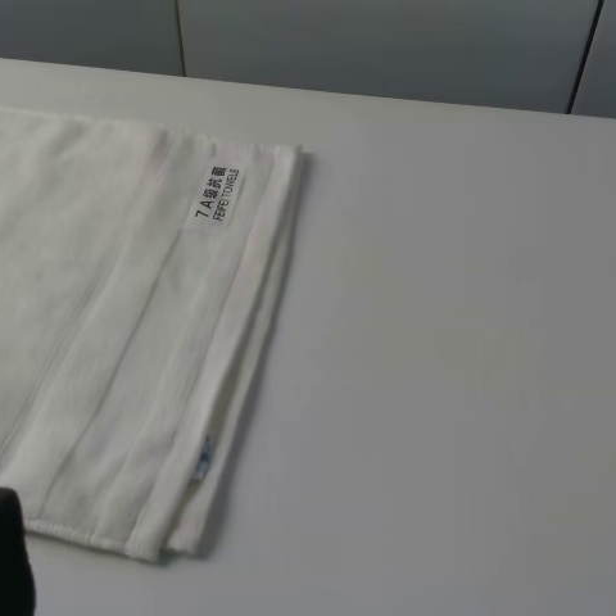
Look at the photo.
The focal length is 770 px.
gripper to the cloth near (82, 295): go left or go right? I'm going with left.
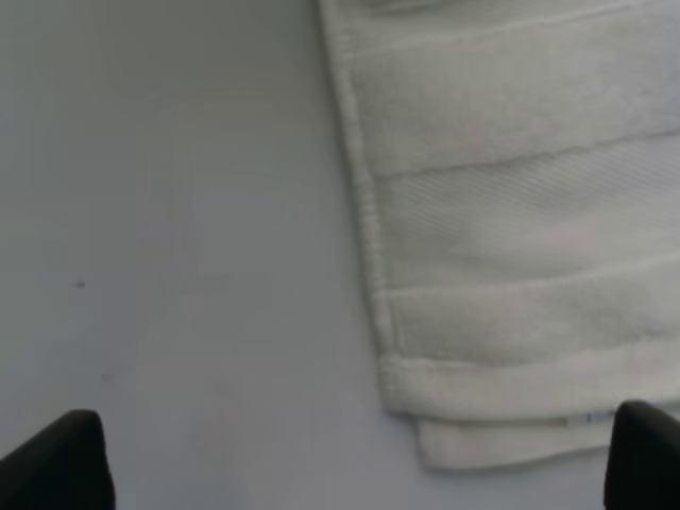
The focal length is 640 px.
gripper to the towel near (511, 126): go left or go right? I'm going with right.
